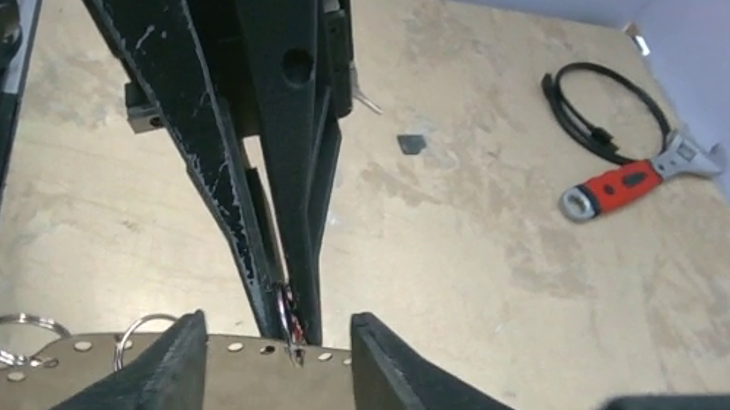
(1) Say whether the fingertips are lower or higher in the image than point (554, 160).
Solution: Lower
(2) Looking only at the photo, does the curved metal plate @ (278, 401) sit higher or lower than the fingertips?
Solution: Lower
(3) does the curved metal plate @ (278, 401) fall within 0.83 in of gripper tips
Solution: No
